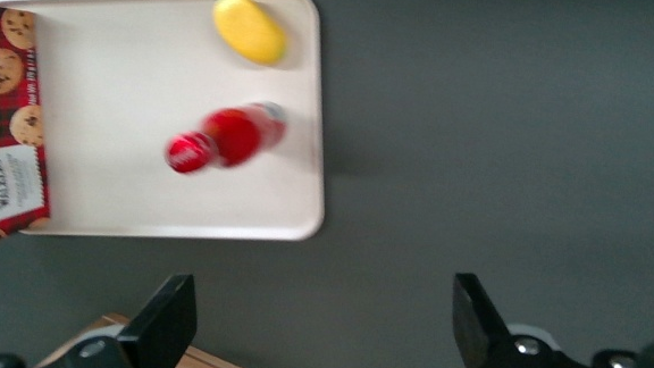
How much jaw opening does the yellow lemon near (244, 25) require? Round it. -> It measures about 5 cm.
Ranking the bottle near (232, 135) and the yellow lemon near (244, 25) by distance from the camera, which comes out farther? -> The more distant is the yellow lemon.
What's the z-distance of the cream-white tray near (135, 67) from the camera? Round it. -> It's about 48 cm away.
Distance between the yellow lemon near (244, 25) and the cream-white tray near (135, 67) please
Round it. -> Roughly 15 cm in a straight line.
